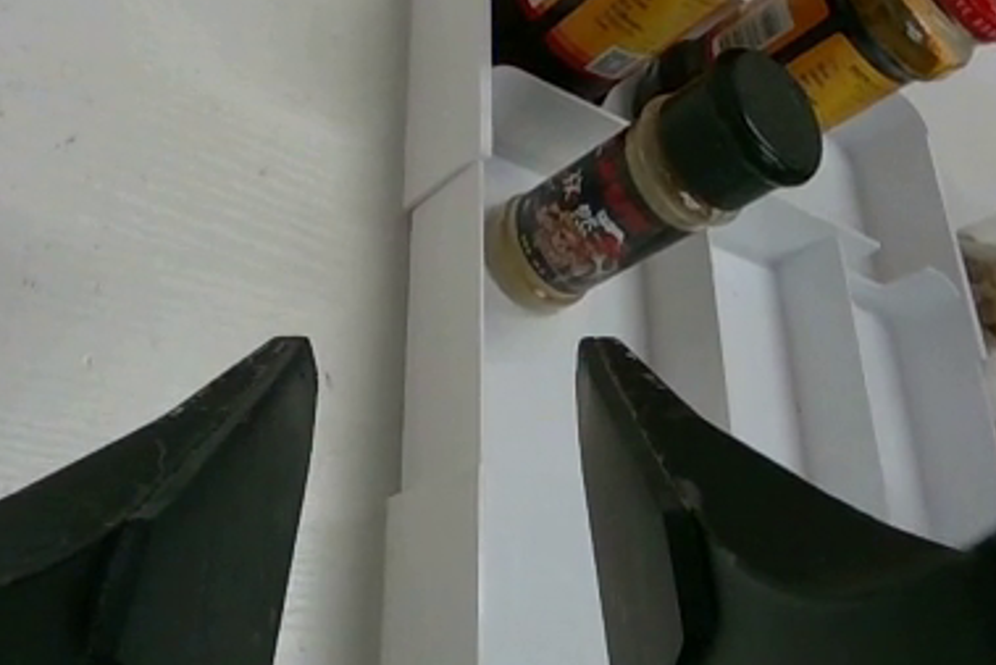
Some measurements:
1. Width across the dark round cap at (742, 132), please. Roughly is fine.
0.04 m
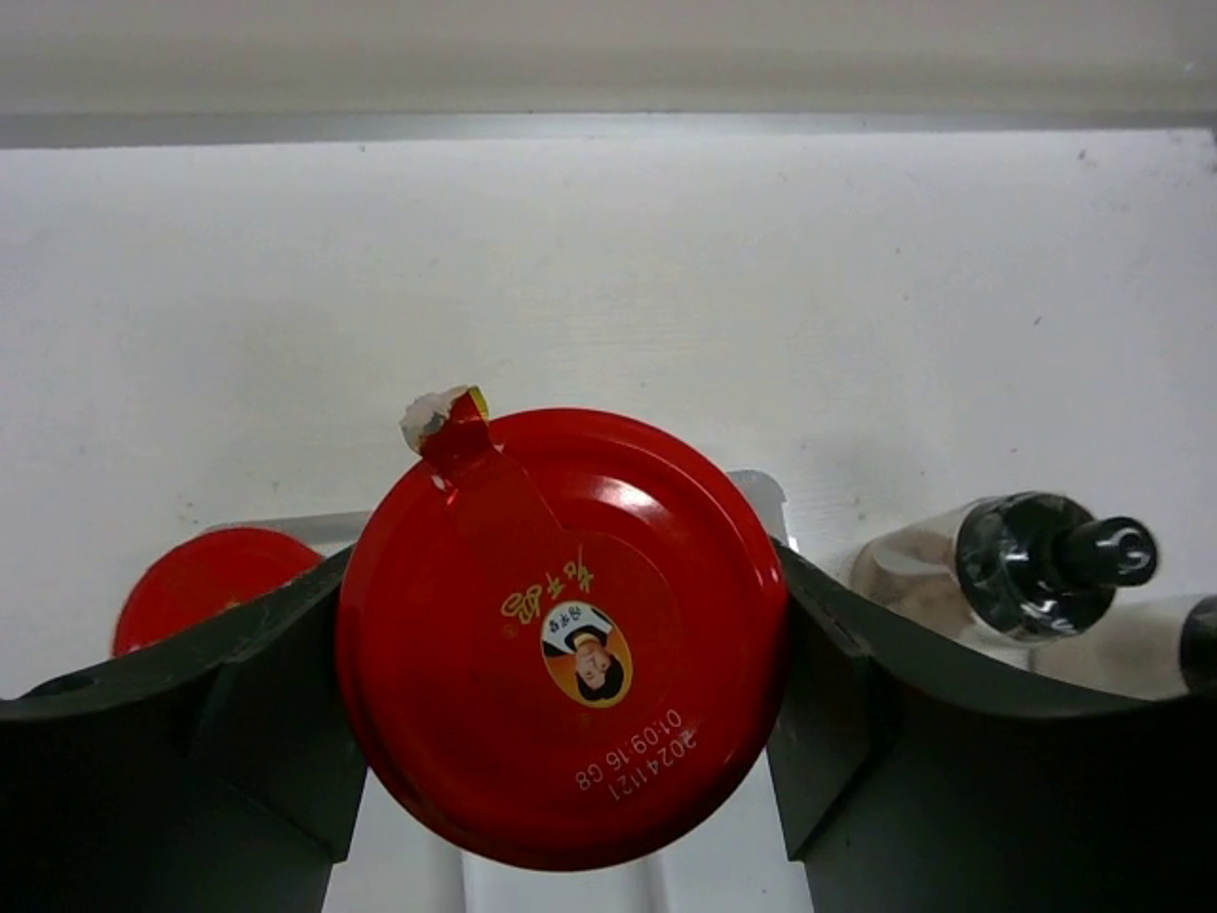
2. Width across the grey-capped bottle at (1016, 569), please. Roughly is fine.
0.06 m
